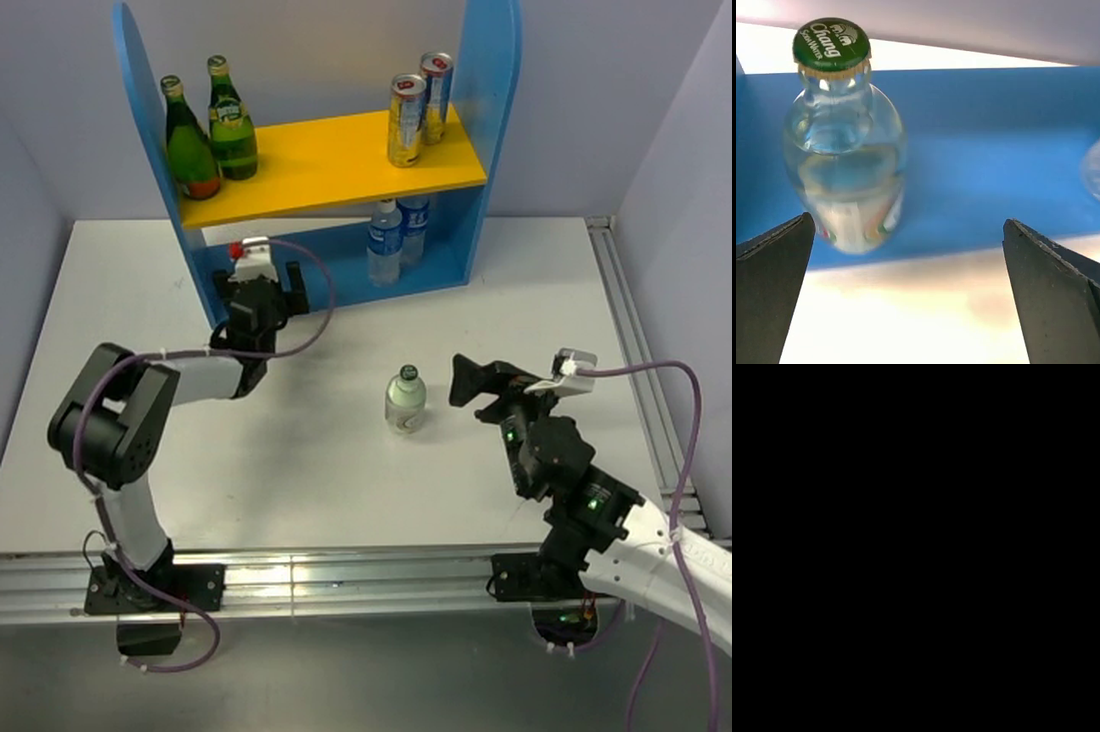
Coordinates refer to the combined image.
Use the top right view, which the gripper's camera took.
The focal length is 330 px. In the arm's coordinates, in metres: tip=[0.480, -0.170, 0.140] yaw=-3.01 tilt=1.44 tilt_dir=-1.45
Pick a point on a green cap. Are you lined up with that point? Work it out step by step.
Green cap: at (830, 46)
Where the gripper would land if lowered vertically: (889, 292)
Gap right in the picture ≈ -0.037 m
Gap up in the picture ≈ 0.047 m
Picture right, in the arm's axes = (cos(yaw), sin(yaw)) = (cos(-3.01), sin(-3.01)) = (-0.991, -0.131)
Picture up, in the arm's axes = (-sin(yaw), cos(yaw)) = (0.131, -0.991)
Move = gap right × picture right + gap up × picture up = -0.037 × (-0.991, -0.131) + 0.047 × (0.131, -0.991) = (0.043, -0.042) m
New position = tip + move = (0.480, -0.170) + (0.043, -0.042) = (0.523, -0.212) m
Length of the move = √(0.043² + (-0.042)²) = 0.060 m
Lined up (within 0.02 m)? 0.060 ≥ 0.02, so no
